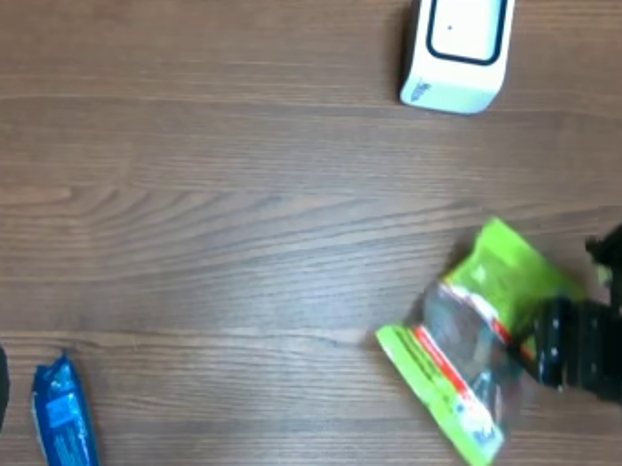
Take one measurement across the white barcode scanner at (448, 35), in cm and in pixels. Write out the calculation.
True size ≈ 9.5 cm
Edges: (409, 30), (508, 45)
Size in the image = √((508 − 409)² + (45 − 30)²) = 100 px
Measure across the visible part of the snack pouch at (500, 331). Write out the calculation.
True size ≈ 17.4 cm
Edges: (425, 406), (560, 273)
Size in the image = √((560 − 425)² + (406 − 273)²) = 190 px
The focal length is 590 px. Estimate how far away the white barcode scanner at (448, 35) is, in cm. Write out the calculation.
Distance = focal length × true size / size in the image = 590 × 9.5 / 100 = 56.0 cm
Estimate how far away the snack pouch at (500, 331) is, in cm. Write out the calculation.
Distance = focal length × true size / size in the image = 590 × 17.4 / 190 = 54.0 cm
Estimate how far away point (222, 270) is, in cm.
52.1
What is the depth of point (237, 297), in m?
0.515
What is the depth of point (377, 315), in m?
0.527
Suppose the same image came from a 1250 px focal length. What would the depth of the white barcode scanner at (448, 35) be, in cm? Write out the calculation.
Distance = focal length × true size / size in the image = 1250 × 9.5 / 100 = 118.8 cm
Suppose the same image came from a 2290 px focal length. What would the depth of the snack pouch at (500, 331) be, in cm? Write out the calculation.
Distance = focal length × true size / size in the image = 2290 × 17.4 / 190 = 209.7 cm
